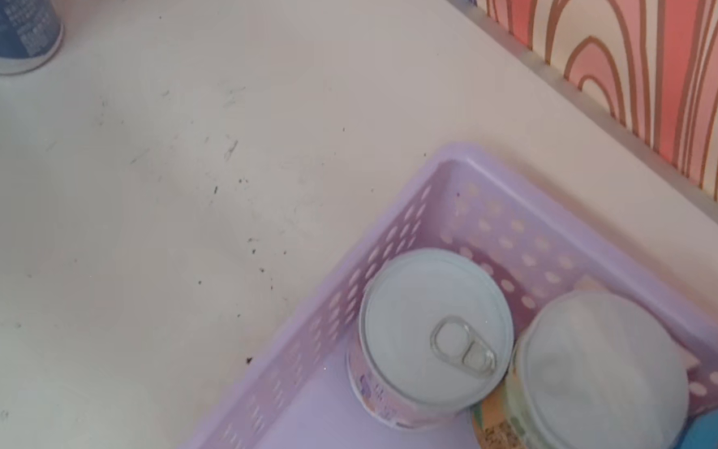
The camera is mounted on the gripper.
**Question:** I'd like the distance from the camera to the pastel can located at (434, 339). Use a full sentence.
**Answer:** Measured from the camera, the pastel can located at (434, 339) is 251 mm away.

**Question:** For this image, determine the depth of the yellow can located at (599, 382). Use a full sentence.
**Answer:** The estimated depth of the yellow can located at (599, 382) from the camera is 227 mm.

**Question:** I'd like to know how much farther pixel (15, 276) is than pixel (325, 302) from where the camera is. Use a full sentence.
**Answer:** The depth gap between pixel (325, 302) and the farther pixel (15, 276) is 60 mm.

